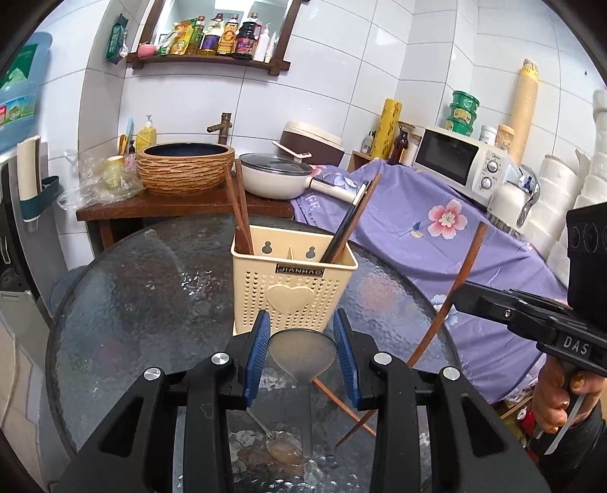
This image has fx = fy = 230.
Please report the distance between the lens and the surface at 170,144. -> About 80 cm.
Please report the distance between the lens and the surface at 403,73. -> About 100 cm.
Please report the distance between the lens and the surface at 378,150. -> About 112 cm.
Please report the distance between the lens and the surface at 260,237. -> About 30 cm.
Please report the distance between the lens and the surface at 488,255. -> About 58 cm.
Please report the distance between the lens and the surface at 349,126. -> About 116 cm.
